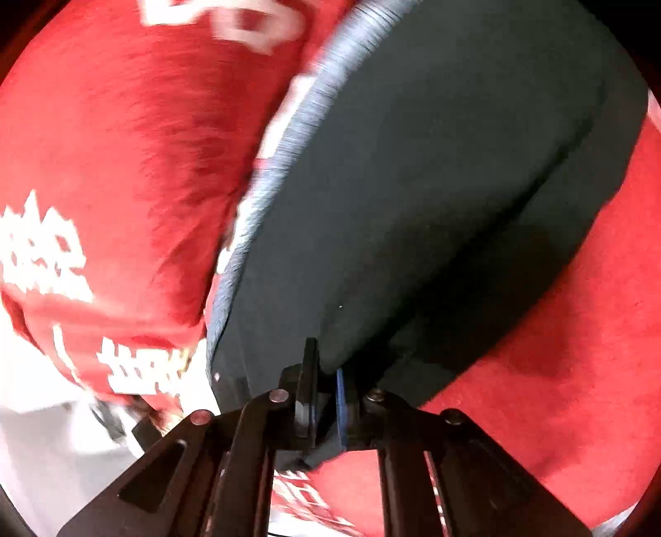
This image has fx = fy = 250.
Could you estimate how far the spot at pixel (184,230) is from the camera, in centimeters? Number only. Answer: 25.6
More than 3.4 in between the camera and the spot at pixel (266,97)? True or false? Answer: True
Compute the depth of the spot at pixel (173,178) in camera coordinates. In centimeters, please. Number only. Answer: 19.2
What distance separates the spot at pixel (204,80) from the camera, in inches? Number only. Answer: 5.1
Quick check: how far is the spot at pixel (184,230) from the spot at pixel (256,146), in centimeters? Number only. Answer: 12.5
